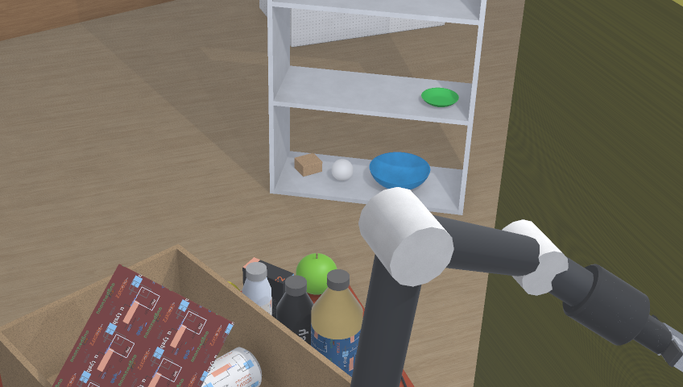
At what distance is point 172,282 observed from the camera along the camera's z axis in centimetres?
153.9

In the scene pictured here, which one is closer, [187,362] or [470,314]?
[187,362]

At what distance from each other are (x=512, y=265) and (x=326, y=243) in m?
1.860

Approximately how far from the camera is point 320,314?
1356 millimetres

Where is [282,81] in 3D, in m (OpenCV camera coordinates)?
(-0.174, -0.327, 2.996)

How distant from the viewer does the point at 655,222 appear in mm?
1347

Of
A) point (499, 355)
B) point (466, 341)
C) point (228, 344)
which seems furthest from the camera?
point (466, 341)

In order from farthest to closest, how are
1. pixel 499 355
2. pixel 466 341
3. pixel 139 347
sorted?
pixel 466 341
pixel 499 355
pixel 139 347

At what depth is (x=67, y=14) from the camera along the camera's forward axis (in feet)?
13.168

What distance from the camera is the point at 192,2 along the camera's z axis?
4.258 meters

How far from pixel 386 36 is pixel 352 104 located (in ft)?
3.946

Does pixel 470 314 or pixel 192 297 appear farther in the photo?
pixel 470 314

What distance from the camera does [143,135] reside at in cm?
333.9

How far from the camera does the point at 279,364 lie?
1.407 meters

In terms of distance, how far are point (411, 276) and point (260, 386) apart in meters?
0.672

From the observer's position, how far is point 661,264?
135.1cm

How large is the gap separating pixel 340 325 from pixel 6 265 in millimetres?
1659

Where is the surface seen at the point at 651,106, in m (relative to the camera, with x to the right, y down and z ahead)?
(0.398, -0.111, 1.309)

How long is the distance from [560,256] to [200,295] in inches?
24.37

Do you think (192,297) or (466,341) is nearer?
(192,297)

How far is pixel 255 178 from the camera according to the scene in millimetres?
3137

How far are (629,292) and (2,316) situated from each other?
1875 millimetres

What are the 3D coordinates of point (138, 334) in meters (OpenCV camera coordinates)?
(-0.253, 0.175, 1.268)
